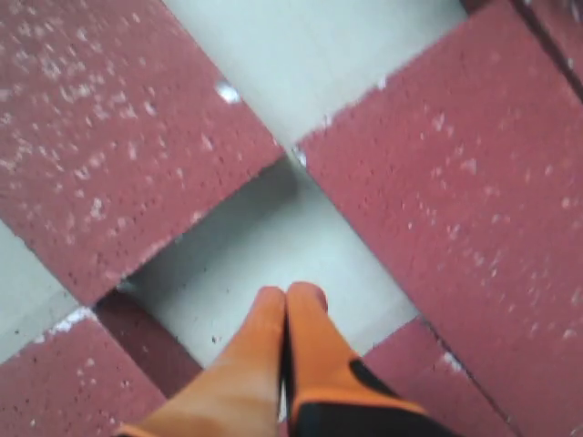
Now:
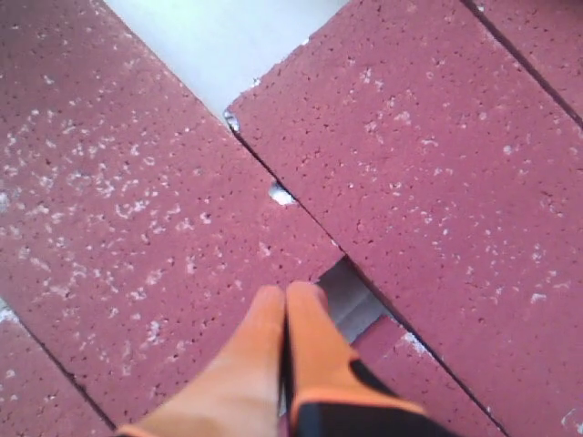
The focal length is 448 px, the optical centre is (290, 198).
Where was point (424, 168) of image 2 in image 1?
[483, 215]
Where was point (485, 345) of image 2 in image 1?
[514, 369]
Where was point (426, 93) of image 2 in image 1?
[496, 142]
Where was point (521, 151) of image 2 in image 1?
[579, 204]
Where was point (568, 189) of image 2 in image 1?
out of view
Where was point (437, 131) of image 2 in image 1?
[501, 180]
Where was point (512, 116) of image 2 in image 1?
[577, 170]
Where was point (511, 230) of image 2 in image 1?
[556, 276]
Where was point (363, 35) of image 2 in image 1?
[440, 80]
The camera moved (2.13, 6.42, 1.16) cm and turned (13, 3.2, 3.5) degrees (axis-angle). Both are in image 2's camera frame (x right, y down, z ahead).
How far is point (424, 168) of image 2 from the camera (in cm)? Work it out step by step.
In image 1: (483, 215)
Lens distortion: small
Without the rotation = (483, 215) rotated by (-13, -3.2, -3.5) degrees = (463, 306)
Disparity in y = 306 - 168 = 138 px
Pixels from centre = 306 - 198 = 108 px
Depth = (focal length · move down - pixels from centre · move ahead) / disparity = (448 · 6.42 - 108 · 1.16) / 138 = (2876.16 - 125.28) / 138 = 2750.88 / 138 = 19.9 cm
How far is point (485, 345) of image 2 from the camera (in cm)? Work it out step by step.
In image 1: (514, 369)
Lens distortion: small
Without the rotation = (514, 369) rotated by (-13, -3.2, -3.5) degrees = (522, 476)
Disparity in y = 476 - 345 = 131 px
Pixels from centre = 476 - 198 = 278 px
Depth = (focal length · move down - pixels from centre · move ahead) / disparity = (448 · 6.42 - 278 · 1.16) / 131 = (2876.16 - 322.48) / 131 = 2553.68 / 131 = 19.5 cm
